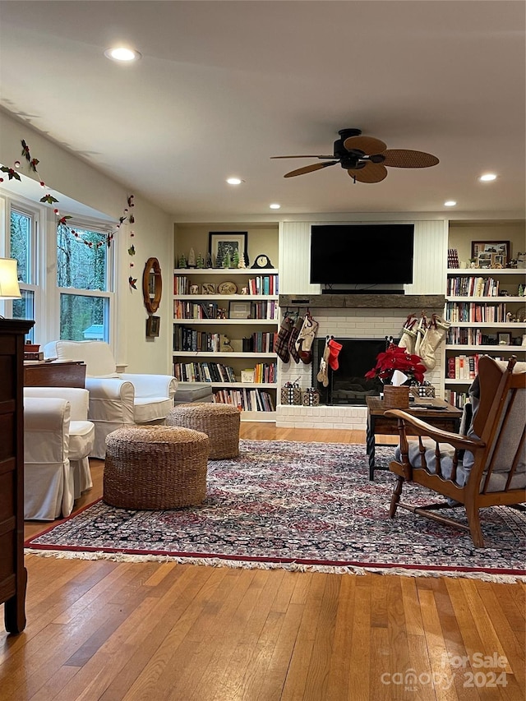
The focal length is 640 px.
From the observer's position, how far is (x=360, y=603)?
96.3 inches

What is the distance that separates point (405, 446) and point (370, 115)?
2.24 m

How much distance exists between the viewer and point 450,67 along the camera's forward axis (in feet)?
11.4

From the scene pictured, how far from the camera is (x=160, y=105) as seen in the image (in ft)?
13.6

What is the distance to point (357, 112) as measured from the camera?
4203 mm

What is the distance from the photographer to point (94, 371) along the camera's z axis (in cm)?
568

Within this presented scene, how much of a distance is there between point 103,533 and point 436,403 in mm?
2643

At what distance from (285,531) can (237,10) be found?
2.52 m

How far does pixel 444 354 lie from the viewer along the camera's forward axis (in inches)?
294

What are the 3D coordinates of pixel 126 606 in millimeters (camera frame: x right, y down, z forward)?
(-512, 962, 2391)

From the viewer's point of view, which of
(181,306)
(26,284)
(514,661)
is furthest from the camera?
(181,306)

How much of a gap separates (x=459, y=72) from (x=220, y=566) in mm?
2905

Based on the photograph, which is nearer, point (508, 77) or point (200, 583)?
point (200, 583)

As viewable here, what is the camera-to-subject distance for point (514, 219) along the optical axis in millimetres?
7336

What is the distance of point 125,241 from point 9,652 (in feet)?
16.5

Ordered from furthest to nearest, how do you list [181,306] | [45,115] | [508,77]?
[181,306] > [45,115] > [508,77]

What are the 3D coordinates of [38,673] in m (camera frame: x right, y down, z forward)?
(-0.67, 0.96, 1.89)

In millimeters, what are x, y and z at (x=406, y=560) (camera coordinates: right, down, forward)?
(649, 953, 2877)

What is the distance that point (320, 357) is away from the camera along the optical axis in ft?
25.1

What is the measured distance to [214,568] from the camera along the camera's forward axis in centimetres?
282

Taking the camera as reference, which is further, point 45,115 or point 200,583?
point 45,115

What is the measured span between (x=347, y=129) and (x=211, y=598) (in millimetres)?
3365

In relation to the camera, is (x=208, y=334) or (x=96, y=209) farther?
(x=208, y=334)
